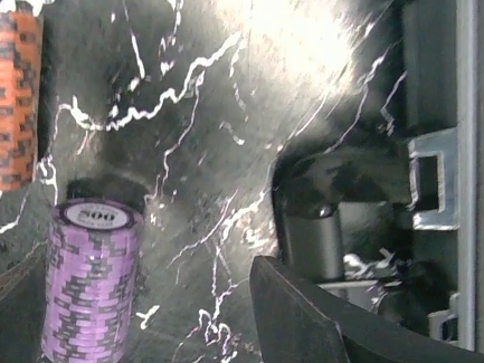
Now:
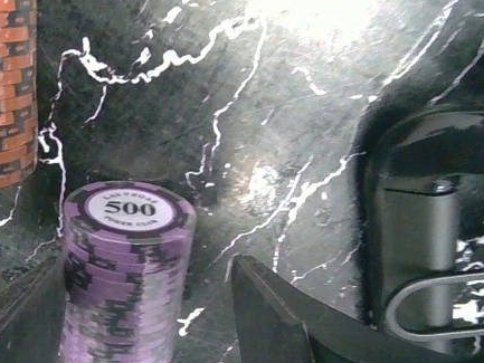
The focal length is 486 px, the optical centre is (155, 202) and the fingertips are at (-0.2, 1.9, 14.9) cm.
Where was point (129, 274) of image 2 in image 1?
[87, 257]
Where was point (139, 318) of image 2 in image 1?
[96, 293]
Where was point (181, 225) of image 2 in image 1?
[129, 228]
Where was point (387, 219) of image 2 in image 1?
[290, 237]
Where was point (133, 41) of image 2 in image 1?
[107, 101]
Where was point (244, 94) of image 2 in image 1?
[185, 141]
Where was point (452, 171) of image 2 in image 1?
[327, 200]
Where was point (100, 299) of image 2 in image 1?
[68, 276]
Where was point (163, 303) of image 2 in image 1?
[114, 283]
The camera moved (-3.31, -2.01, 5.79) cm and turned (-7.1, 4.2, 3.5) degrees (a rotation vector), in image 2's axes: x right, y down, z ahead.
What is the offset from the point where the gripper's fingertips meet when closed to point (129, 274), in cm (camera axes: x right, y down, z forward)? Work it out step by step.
In image 1: (87, 257)
Lens distortion: small
With the camera's turn undone = (87, 257) rotated by (7.1, -4.2, -3.5) degrees = (52, 202)
Shift in x = 52 - 129 = -77 px
Pixels from centre = 52 - 155 = -103 px
Depth = (focal length * move right - pixels from centre * move ahead) / shift = (486 * (-3.31) - (-103) * 5.79) / (-77) = (-1608.66 - (-596.37)) / (-77) = -1012.29 / (-77) = 13.1 cm
Right of the camera = (x - centre x) * depth / focal length = (129 - 155) * 13.1 / 486 = -0.7 cm
Down from the camera = (y - centre y) * depth / focal length = (274 - 202) * 13.1 / 486 = 1.9 cm
From the fingertips = (right, down, depth) - fingertips = (-0.7, 1.9, 13.1) - (-0.2, 1.9, 14.9) = (-0.5, 0.0, -1.8) cm
Between the fingers? maybe
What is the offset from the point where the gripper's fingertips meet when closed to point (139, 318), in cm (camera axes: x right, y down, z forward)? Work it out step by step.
In image 1: (96, 293)
Lens distortion: small
With the camera's turn undone = (96, 293) rotated by (7.1, -4.2, -3.5) degrees = (65, 237)
Shift in y = 237 - 318 = -81 px
Pixels from centre = 237 - 202 = 35 px
Depth = (focal length * move down - pixels from centre * move ahead) / shift = (486 * (-2.01) - 35 * 5.79) / (-81) = (-976.86 - 202.65) / (-81) = -1179.51 / (-81) = 14.6 cm
Right of the camera = (x - centre x) * depth / focal length = (139 - 155) * 14.6 / 486 = -0.5 cm
Down from the camera = (y - centre y) * depth / focal length = (318 - 202) * 14.6 / 486 = 3.5 cm
From the fingertips = (right, down, depth) - fingertips = (-0.5, 3.5, 14.6) - (-0.2, 1.9, 14.9) = (-0.3, 1.6, -0.3) cm
Between the fingers? yes
